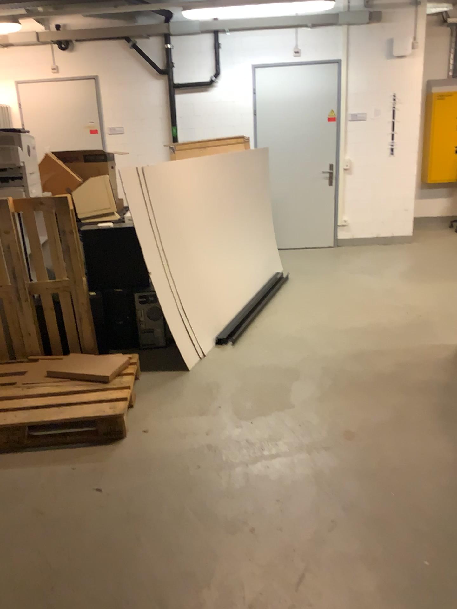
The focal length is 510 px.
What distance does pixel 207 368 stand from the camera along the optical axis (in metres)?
3.45

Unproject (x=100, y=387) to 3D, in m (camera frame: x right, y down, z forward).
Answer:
(-0.73, 0.52, 2.89)

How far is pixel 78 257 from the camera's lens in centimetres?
339

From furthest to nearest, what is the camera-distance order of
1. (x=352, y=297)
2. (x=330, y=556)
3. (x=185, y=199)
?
(x=352, y=297) > (x=185, y=199) > (x=330, y=556)

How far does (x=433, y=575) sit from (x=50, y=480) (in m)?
1.66

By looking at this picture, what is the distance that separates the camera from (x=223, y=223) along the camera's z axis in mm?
4535

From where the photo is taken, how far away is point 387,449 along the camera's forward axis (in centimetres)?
246

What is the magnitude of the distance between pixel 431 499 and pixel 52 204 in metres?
2.70

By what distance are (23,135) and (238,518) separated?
9.79 ft

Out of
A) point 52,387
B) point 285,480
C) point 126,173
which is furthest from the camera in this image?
point 126,173

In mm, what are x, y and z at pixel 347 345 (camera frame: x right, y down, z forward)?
(877, 344, 3689)

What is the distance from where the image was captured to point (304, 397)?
2988 mm

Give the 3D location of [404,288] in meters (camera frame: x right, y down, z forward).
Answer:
(1.73, -0.10, 4.93)

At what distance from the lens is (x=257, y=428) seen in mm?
2691

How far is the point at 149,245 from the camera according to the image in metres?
3.35

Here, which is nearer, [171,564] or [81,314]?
[171,564]

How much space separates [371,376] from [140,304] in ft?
5.70

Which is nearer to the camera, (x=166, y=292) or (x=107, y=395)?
(x=107, y=395)

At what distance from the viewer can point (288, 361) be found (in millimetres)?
3477

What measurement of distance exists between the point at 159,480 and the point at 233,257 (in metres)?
2.62

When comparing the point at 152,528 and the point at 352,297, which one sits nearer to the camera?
the point at 152,528

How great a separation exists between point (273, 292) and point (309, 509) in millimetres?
2999

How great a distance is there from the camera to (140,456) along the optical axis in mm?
2500
